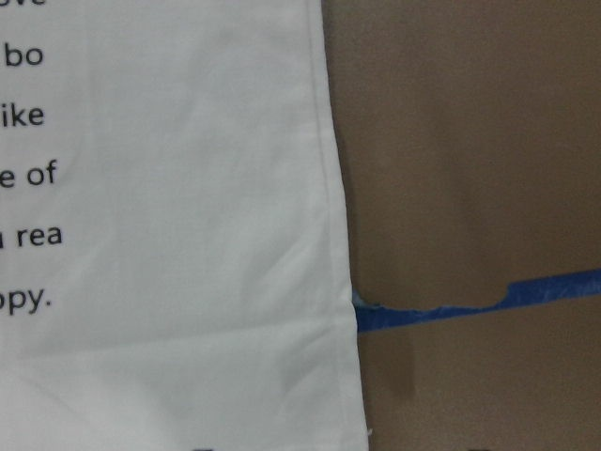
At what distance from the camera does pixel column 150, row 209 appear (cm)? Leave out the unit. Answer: 15.8
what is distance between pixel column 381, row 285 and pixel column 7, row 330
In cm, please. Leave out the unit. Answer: 13.6
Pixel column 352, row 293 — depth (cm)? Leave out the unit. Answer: 16.6
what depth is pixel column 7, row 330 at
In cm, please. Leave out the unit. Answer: 15.2
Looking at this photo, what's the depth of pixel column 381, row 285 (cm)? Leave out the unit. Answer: 16.8
